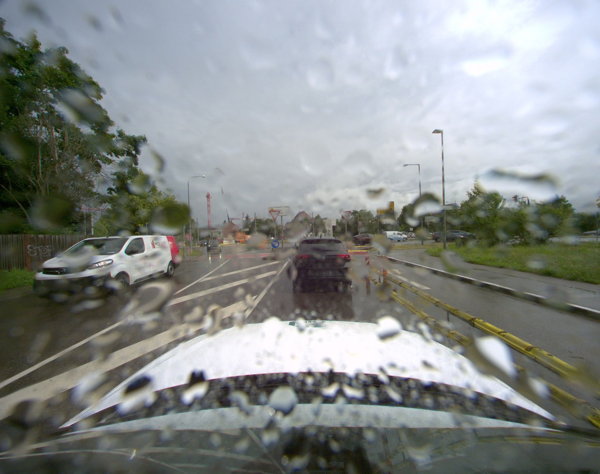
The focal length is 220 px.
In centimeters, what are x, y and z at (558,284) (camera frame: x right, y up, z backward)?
(746, -142, -658)

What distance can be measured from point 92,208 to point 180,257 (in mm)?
8218

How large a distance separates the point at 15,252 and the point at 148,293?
616 centimetres

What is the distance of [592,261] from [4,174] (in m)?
26.5

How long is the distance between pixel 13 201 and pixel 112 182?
25.7ft

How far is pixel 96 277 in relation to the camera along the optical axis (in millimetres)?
6712

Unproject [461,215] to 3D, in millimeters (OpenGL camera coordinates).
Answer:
(13514, 1694, -19270)

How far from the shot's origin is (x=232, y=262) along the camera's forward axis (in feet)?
49.4

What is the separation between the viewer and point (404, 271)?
853 cm

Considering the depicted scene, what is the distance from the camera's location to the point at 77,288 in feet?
21.9

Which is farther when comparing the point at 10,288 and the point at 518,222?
the point at 518,222

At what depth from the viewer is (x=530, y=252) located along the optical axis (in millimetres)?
11510

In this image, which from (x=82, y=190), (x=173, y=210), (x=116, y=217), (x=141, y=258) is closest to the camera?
(x=141, y=258)

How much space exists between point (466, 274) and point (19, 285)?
16.4 metres

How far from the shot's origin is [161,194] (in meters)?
38.3

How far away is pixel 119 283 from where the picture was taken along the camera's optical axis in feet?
23.1

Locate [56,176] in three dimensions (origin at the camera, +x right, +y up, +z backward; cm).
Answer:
(-1338, 314, -1214)

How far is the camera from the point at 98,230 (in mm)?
13219

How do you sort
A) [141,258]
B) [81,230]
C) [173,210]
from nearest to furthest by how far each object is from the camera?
[141,258] → [81,230] → [173,210]

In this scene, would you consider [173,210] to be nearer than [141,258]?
No

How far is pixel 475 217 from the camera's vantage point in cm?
1773

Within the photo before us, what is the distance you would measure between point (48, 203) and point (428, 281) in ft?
58.4

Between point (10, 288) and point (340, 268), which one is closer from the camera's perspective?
point (340, 268)
